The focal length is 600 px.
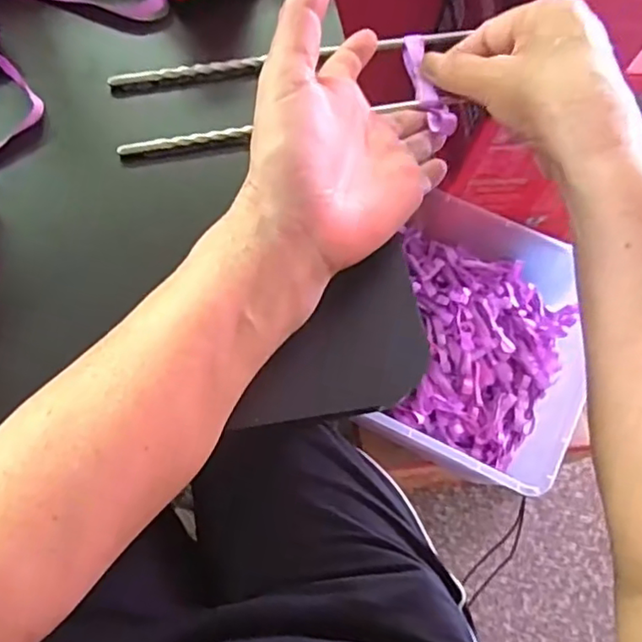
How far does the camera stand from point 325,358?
0.325 meters

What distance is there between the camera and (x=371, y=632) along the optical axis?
1.492 feet

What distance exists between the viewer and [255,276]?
0.848 feet

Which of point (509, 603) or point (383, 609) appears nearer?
point (383, 609)

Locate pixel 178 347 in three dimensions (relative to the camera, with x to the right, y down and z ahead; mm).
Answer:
(-61, 12, 243)

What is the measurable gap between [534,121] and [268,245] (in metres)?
0.152

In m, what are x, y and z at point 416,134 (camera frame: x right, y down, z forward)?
(0.051, -0.105, 0.365)

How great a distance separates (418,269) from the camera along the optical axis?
30.55 inches

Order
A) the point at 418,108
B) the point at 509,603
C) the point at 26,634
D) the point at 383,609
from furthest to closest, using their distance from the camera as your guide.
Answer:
the point at 509,603
the point at 383,609
the point at 418,108
the point at 26,634

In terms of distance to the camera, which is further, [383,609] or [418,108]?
[383,609]

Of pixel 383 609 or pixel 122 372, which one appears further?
pixel 383 609

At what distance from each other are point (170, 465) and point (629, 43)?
1.780 ft

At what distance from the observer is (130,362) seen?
0.796ft

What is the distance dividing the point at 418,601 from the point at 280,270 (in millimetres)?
321

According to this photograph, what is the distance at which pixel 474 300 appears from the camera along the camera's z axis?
768mm

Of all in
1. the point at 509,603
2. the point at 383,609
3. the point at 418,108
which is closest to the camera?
the point at 418,108

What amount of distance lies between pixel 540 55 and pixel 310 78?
12.5cm

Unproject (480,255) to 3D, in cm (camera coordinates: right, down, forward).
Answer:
(20.0, -8.1, 82.8)

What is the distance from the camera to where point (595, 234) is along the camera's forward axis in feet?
1.017

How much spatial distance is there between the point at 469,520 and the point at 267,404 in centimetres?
83.6

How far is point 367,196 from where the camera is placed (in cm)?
28.2

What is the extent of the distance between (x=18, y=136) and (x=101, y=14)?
0.109 m

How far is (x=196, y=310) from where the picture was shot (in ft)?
0.814
